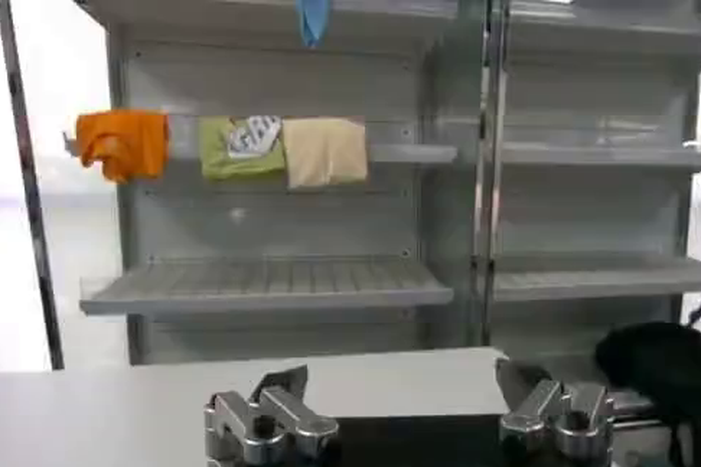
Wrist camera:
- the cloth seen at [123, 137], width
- 7.2 in.
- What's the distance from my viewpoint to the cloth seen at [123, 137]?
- 40.0 in.
